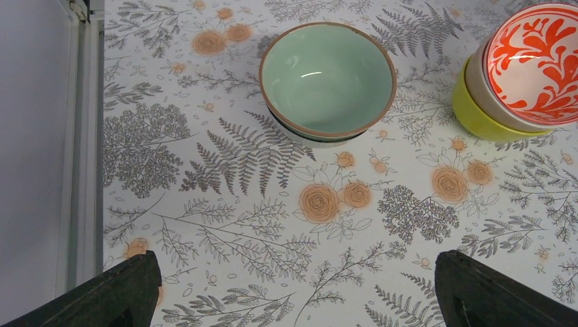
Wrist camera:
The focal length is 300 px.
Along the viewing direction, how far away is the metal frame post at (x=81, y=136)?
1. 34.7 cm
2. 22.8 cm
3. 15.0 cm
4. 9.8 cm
1

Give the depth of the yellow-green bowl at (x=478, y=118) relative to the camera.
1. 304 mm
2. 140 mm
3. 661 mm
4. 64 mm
1

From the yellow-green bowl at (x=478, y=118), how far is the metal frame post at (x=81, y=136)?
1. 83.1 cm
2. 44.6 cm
2

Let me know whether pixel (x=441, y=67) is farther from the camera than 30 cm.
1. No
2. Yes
2

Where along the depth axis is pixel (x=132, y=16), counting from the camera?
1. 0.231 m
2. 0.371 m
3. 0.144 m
2

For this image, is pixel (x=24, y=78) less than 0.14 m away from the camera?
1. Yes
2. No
2

